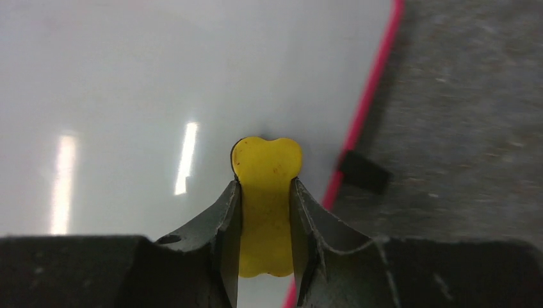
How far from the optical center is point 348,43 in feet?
0.545

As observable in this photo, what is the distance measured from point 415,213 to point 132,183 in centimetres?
15.9

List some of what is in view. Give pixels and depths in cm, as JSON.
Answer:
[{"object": "yellow eraser", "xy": [266, 193], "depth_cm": 13.8}]

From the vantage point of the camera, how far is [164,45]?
0.492ft

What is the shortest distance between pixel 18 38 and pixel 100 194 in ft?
0.291

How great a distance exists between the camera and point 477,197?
146mm

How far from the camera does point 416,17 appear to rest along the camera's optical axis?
0.606ft

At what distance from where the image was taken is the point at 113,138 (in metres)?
0.147

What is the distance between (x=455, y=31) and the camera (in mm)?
170

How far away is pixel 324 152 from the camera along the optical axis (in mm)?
161

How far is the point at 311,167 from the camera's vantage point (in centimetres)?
15.9

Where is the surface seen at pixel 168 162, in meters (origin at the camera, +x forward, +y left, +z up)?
(0.150, 0.056, -0.004)

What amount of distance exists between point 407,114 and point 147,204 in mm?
163

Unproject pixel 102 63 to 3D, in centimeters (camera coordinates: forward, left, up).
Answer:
(14.6, 8.9, 4.8)

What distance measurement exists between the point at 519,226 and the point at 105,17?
0.777 ft
